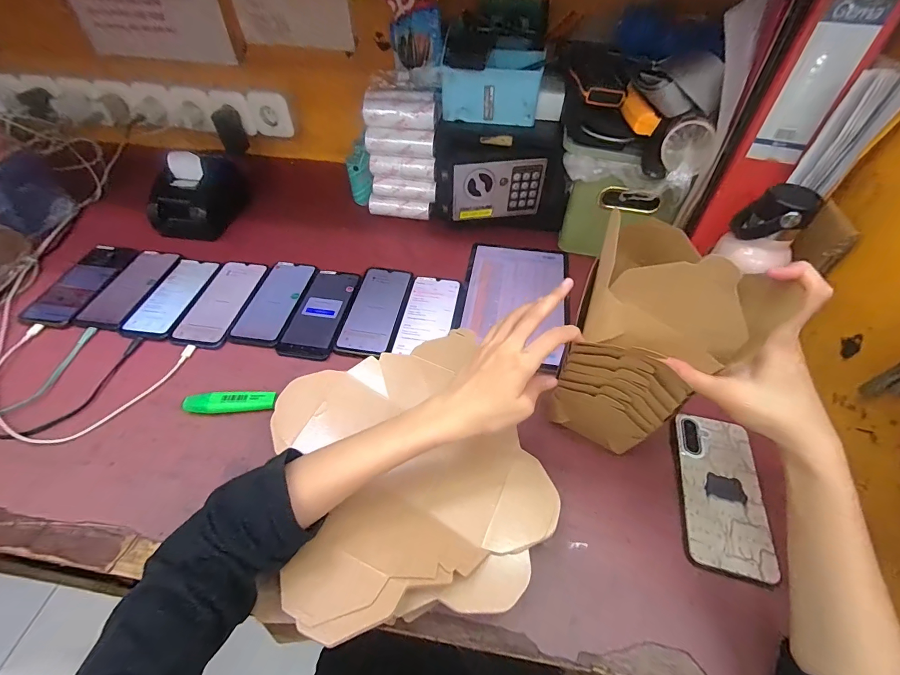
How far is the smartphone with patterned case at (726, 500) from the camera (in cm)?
40.2
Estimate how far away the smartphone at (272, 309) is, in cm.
57.8
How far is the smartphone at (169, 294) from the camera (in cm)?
58.4
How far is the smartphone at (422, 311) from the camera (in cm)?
56.4
